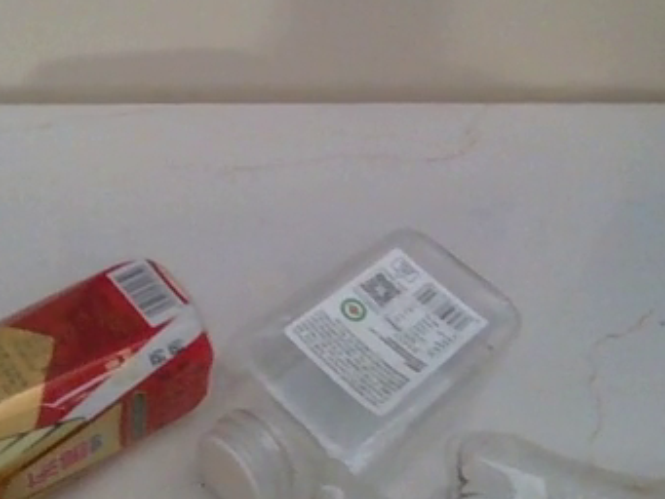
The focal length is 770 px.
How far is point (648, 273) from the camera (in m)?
0.50
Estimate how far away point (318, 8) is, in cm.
52.1
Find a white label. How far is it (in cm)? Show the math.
Position in the image: (391, 326)
Endpoints: (347, 283), (429, 375)
Apparent span = √((429 - 347)² + (375 - 283)²) = 123 px
True span ≈ 5.8 cm
Depth = focal length · true span / apparent span = 770 · 5.8 / 123 = 36.3 cm
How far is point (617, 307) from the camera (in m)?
0.47
